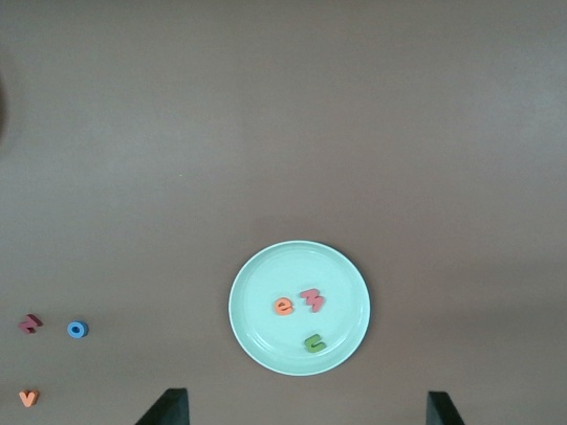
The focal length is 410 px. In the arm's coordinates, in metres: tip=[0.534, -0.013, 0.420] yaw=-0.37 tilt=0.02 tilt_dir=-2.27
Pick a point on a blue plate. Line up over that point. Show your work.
Blue plate: pixel (297, 335)
Where the gripper would land: (329, 255)
Offset right in the image ~ -0.050 m
Offset up in the image ~ -0.122 m
Image right, in the arm's axes = (cos(yaw), sin(yaw)) = (cos(-0.37), sin(-0.37)) = (0.932, -0.362)
Image up, in the arm's axes = (-sin(yaw), cos(yaw)) = (0.362, 0.932)
Move = offset right * image right + offset up * image up = -0.050 * (0.932, -0.362) + (-0.122) * (0.362, 0.932) = (-0.091, -0.096) m
New position = tip + move = (0.534, -0.013) + (-0.091, -0.096) = (0.443, -0.109) m
Distance to move = sqrt((-0.091)**2 + (-0.096)**2) = 0.132 m
Lined up before moving (within 0.02 m)? 0.132 >= 0.02, so no
